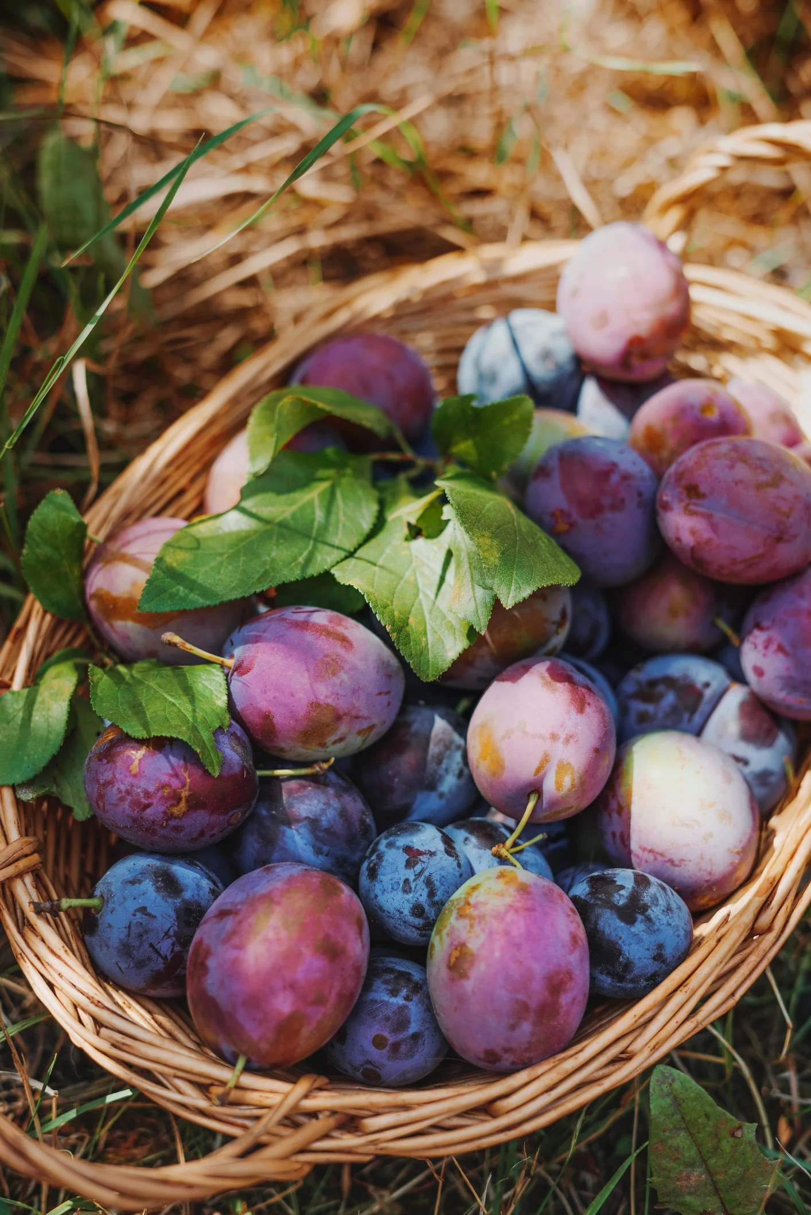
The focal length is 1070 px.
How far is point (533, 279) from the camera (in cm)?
39.0
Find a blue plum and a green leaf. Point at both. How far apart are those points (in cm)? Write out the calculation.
Blue plum: at (307, 825), depth ≈ 28.2 cm
Green leaf: at (268, 533), depth ≈ 30.2 cm
Offset across the image ≈ 8.0 cm
Depth offset = 30.2 − 28.2 = 2.0 cm
Straight-line distance = √(offset across the image² + depth offset²) = √(8.0² + 2.0²) = 8.2 cm
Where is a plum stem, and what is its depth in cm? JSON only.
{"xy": [298, 772], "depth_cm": 28.4}
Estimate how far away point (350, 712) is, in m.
0.28
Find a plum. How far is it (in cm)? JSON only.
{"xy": [509, 969], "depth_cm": 24.4}
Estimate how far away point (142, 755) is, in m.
0.27
